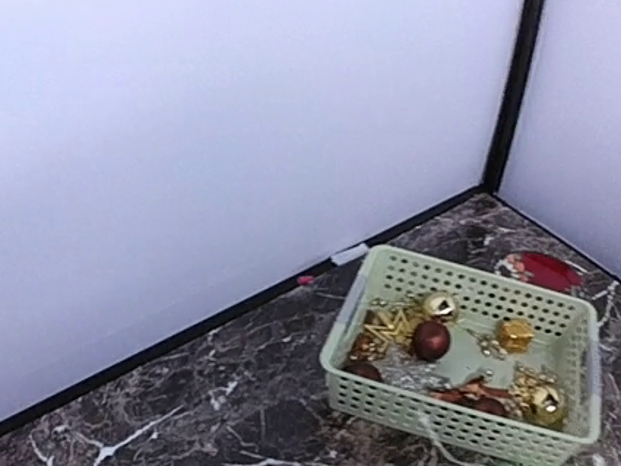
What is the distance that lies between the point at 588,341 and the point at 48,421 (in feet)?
2.074

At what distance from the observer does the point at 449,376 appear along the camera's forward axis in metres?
0.561

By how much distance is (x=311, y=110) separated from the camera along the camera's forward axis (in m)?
0.591

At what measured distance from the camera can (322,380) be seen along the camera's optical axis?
562 mm

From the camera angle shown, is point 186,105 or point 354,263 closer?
point 186,105

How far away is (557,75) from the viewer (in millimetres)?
755

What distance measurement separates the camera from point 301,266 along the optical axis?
0.729 metres

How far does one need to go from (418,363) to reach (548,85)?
543 millimetres

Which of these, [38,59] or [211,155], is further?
[211,155]

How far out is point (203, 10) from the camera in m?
0.440

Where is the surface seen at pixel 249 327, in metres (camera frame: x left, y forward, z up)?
(0.078, 0.622, -0.119)

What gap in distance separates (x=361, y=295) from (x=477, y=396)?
0.181 metres

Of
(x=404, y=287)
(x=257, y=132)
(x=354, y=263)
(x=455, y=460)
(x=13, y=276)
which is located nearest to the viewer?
(x=13, y=276)

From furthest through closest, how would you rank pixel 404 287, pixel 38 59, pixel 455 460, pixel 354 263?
pixel 354 263 > pixel 404 287 > pixel 455 460 > pixel 38 59

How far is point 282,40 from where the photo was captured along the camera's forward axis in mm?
513

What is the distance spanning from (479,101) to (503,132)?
0.329 ft

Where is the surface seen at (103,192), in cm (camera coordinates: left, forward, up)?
(20.6, 47.0, 4.3)

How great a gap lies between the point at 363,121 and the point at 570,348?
1.294 feet

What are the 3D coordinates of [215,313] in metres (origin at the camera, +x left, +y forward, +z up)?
(0.128, 0.663, -0.107)

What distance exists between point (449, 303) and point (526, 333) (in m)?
0.107

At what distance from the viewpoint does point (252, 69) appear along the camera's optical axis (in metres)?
0.509

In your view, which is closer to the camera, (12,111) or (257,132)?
(12,111)

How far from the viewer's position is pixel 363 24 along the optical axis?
0.567 m
